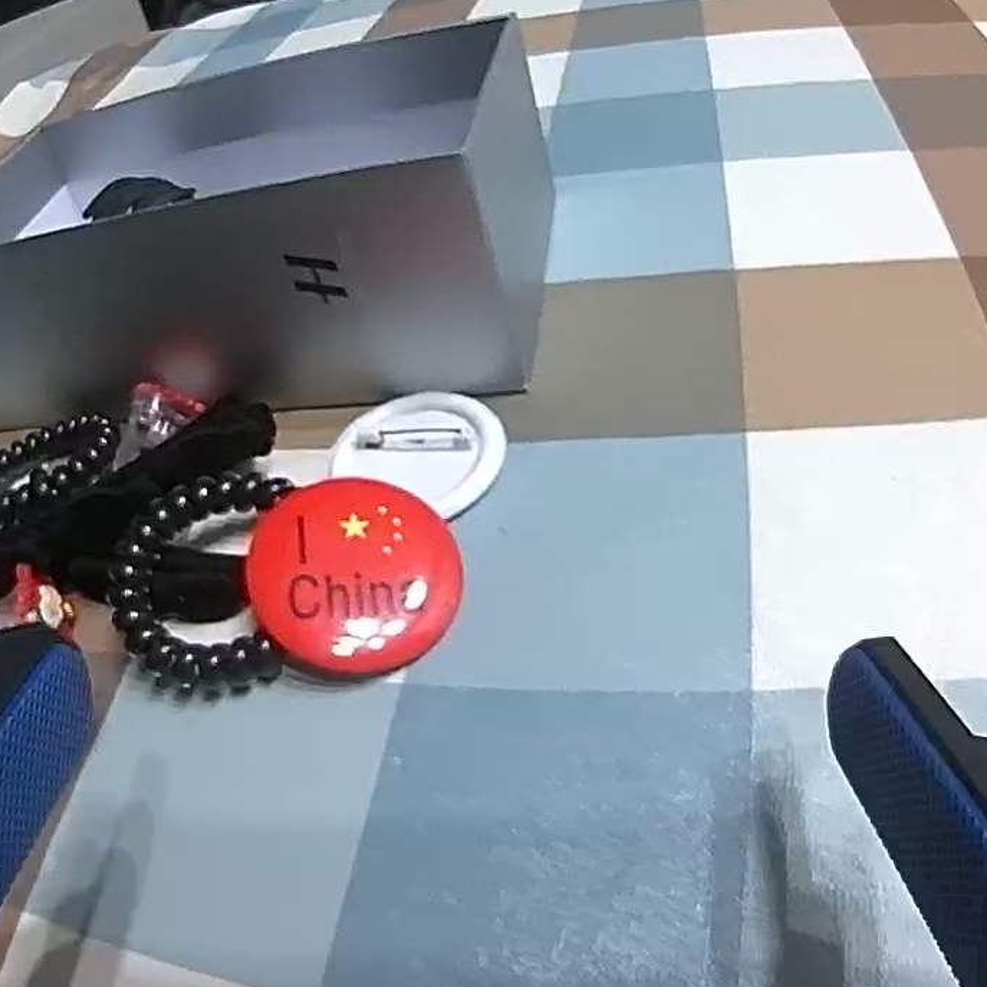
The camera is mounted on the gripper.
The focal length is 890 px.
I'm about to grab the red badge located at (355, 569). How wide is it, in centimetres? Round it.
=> Something like 4 centimetres.
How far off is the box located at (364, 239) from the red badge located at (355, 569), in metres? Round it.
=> The distance is about 0.07 metres.
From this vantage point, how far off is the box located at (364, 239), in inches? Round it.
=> Somewhere near 7 inches.
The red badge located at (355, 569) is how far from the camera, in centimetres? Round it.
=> Its depth is about 16 centimetres.
